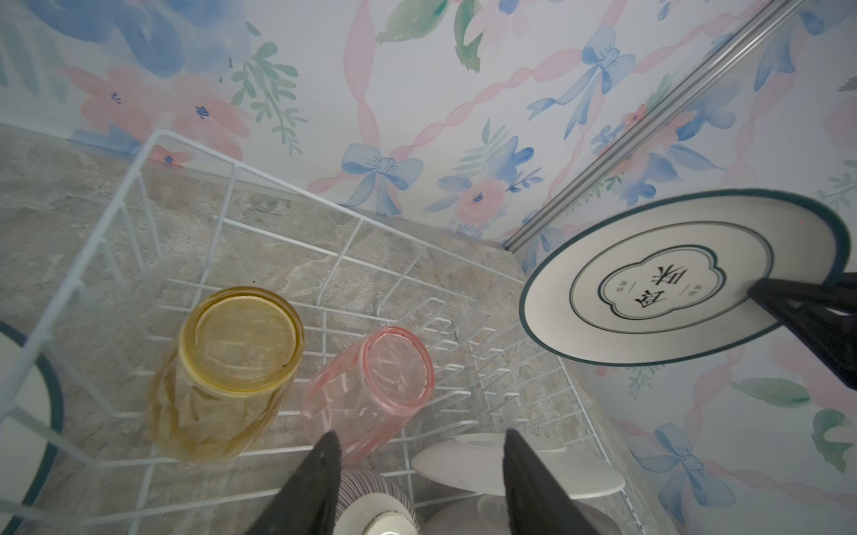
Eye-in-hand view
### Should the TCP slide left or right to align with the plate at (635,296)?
right

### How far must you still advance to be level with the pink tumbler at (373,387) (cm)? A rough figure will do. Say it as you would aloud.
nine centimetres

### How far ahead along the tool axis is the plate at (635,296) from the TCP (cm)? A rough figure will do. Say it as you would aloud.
fourteen centimetres

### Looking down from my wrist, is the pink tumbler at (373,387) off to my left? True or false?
true

